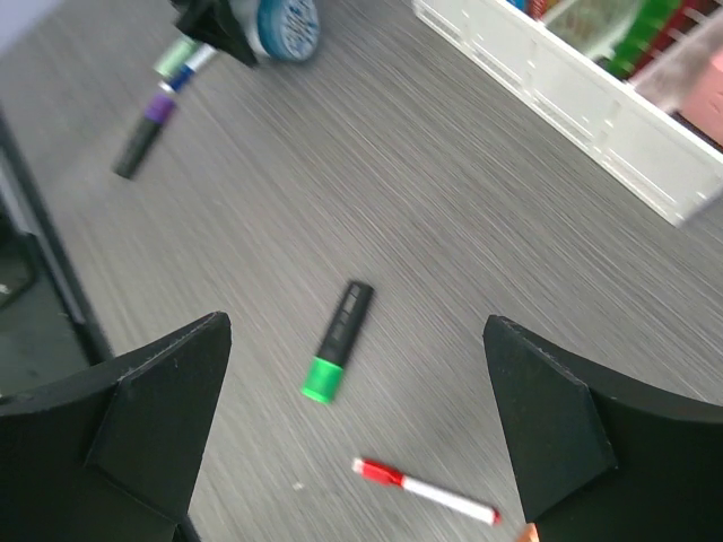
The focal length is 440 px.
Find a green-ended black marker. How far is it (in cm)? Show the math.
Pixel: (324, 375)
Edge pixels: (315, 399), (362, 284)
Span in the image = sqrt((362 - 315)^2 + (399 - 284)^2) = 124 px
Actual span ≈ 10.3 cm
Distance = focal length * actual span / span in the image = 440 * 10.3 / 124 = 36.5 cm
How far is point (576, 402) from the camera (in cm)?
8.5
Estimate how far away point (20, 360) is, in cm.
46.7
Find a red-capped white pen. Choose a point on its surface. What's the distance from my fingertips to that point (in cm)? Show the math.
Where the fingertips would meet: at (354, 324), depth ≈ 14.9 cm
Red-capped white pen: at (380, 473), depth ≈ 33.6 cm
Ahead = object depth - fingertip depth = 33.6 - 14.9 = 18.7 cm
Right of the fingertips ≈ 1.6 cm
Down from the fingertips ≈ 13.7 cm
Distance = sqrt(ahead^2 + right^2 + down^2) = sqrt(18.7^2 + 1.6^2 + 13.7^2) = 23.2 cm
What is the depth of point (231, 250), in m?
0.440
